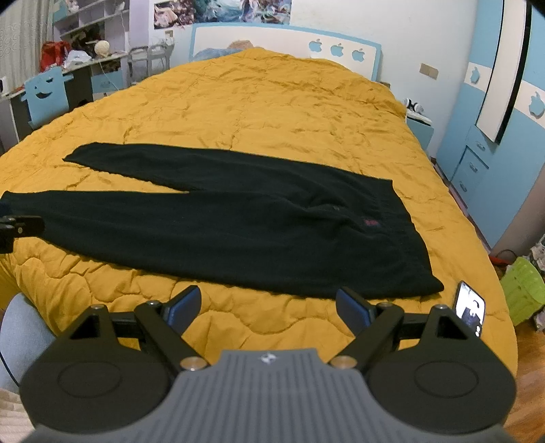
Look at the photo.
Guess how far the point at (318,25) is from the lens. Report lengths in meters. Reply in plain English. From where the picture was taken, the point at (318,25) is about 1.560 meters away.
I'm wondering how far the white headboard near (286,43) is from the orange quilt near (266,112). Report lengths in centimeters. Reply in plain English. From the orange quilt near (266,112) to the white headboard near (286,43) it is 131.8 centimeters.
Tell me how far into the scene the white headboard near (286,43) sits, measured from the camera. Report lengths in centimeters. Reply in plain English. From the lens, the white headboard near (286,43) is about 167.8 centimeters away.
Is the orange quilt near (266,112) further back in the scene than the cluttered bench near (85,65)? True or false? False.
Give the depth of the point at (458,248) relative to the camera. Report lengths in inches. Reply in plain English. Measured from the camera, the point at (458,248) is 18.8 inches away.
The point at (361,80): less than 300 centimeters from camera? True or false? True.
